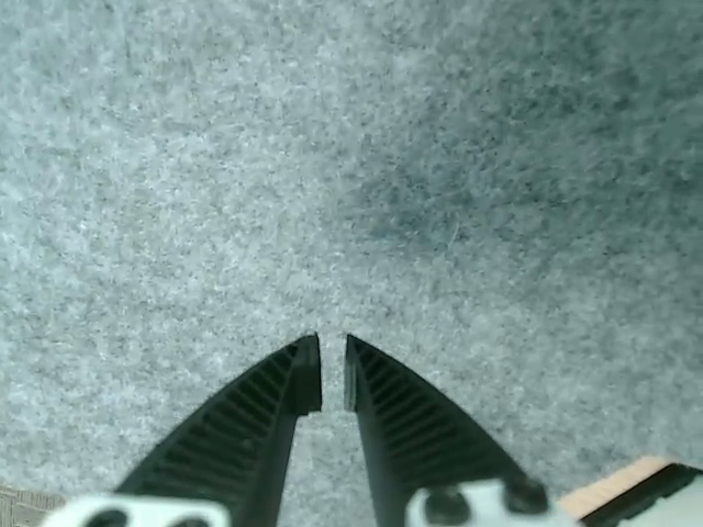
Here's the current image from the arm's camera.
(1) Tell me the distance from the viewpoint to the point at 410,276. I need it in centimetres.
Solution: 15.9
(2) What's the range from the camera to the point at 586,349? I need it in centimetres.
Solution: 16.2
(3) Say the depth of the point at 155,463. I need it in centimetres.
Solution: 8.6
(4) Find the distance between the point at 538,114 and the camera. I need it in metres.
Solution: 0.140
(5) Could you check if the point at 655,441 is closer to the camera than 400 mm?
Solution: yes
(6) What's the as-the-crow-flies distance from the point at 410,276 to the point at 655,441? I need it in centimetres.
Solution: 10.1
